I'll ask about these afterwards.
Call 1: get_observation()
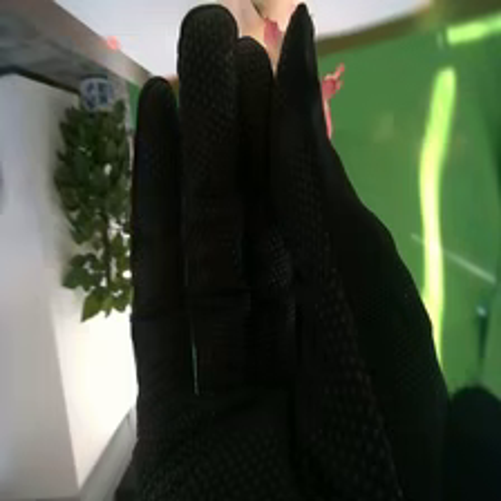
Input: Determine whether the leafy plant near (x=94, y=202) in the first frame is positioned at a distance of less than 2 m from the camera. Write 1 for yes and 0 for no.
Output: 0
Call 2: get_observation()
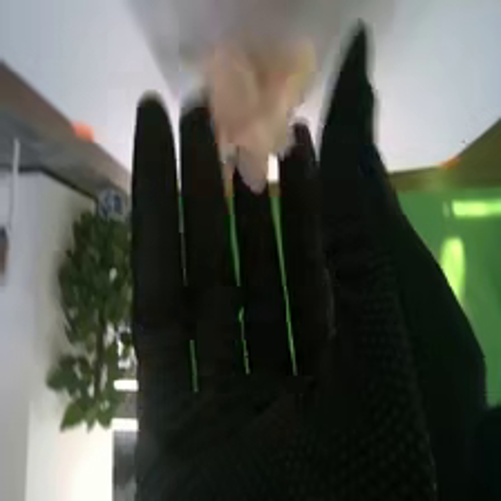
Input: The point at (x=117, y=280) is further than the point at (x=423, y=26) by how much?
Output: ~2.44 m
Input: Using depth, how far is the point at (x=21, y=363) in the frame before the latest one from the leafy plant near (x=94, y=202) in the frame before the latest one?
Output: ~1.00 m
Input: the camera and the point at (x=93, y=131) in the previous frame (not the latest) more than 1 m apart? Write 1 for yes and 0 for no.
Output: 1
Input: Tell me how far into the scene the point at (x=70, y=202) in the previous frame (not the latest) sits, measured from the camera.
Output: ~2.43 m
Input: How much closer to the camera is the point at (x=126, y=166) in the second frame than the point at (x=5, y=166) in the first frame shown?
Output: 1.88 m
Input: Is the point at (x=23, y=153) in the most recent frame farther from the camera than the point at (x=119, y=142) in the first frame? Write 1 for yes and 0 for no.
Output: 0
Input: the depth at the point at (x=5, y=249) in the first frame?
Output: ~2.12 m
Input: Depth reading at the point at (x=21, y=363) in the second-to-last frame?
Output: ~2.22 m
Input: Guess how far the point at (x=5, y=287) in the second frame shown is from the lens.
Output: ~2.08 m
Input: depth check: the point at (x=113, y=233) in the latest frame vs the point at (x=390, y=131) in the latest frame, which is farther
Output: the point at (x=113, y=233) in the latest frame
